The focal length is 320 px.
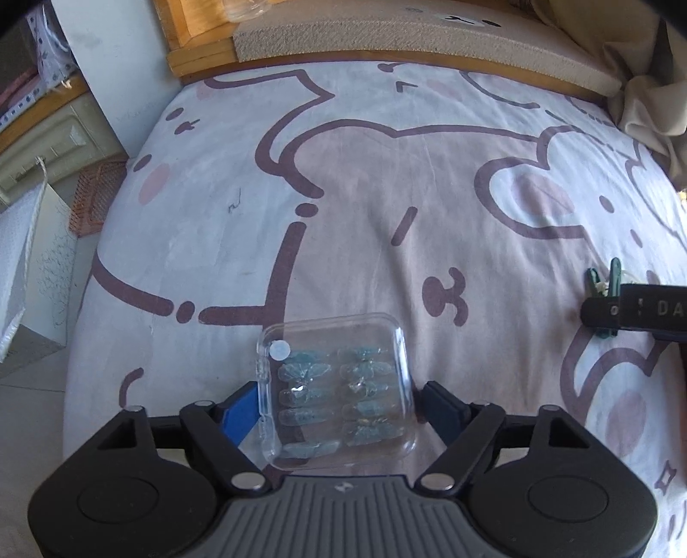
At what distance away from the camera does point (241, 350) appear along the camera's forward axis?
16.5 cm

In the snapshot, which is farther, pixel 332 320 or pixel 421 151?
pixel 421 151

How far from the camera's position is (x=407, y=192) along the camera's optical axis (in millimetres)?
203

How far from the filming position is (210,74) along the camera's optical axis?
28.4 centimetres

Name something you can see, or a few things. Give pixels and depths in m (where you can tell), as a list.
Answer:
- white paper bag (26, 258)
- bear-print bedsheet (365, 193): 0.203 m

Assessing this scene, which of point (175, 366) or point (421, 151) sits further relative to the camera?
point (421, 151)

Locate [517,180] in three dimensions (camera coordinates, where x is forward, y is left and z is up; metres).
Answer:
(0.210, -0.138, 0.105)

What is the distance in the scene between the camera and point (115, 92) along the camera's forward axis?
26.8cm

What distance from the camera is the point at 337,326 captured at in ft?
0.539

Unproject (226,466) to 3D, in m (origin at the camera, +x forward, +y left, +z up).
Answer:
(0.065, 0.027, -0.036)

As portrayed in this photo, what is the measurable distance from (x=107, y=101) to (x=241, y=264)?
0.382 meters

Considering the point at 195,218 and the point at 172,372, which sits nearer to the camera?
the point at 172,372

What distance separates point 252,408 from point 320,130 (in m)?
0.220

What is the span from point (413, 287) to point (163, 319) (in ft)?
0.492

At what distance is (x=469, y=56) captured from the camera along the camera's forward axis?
268 millimetres

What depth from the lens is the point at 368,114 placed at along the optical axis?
24.3 centimetres

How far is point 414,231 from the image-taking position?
19.1cm

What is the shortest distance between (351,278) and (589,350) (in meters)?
0.159
